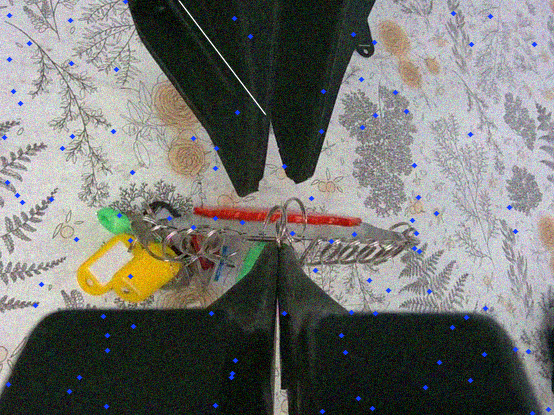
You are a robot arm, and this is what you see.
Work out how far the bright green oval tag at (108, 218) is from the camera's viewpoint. 8.1 inches
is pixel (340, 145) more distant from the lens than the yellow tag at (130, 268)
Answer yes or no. yes
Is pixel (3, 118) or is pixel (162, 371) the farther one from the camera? pixel (3, 118)
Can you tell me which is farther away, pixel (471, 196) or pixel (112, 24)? pixel (471, 196)
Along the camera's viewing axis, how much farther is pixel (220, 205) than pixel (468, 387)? 8.4 inches
